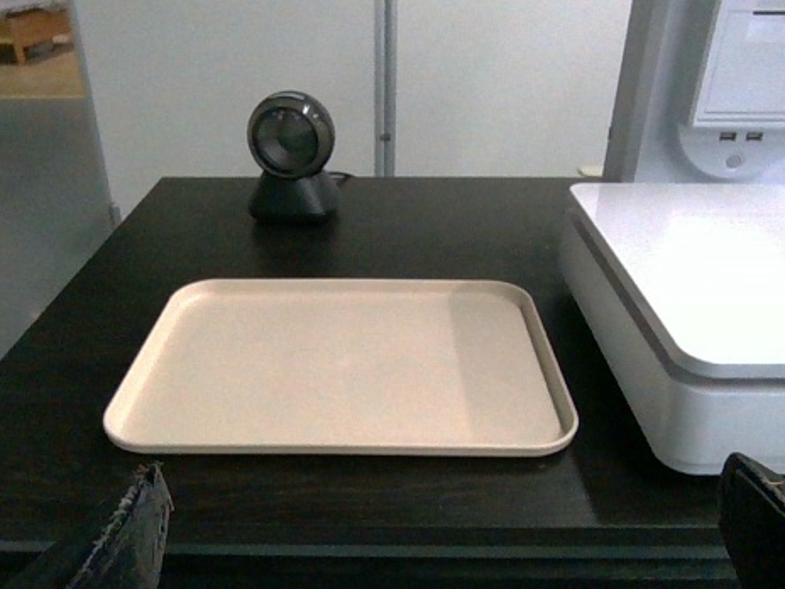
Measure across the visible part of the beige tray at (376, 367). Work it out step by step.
Physical span ≈ 29.9 cm
Opposite edges: (133, 365), (557, 369)
Span in the image = √((557 − 133)² + (369 − 365)²) = 424 px
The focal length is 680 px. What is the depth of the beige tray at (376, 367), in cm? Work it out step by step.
Depth = focal length × physical span / span in the image = 680 × 29.9 / 424 = 48.0 cm
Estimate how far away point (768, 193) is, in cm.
56.8
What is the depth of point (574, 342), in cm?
52.5
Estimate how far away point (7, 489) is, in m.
0.40
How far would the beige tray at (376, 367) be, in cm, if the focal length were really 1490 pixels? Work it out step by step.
Depth = focal length × physical span / span in the image = 1490 × 29.9 / 424 = 105.1 cm
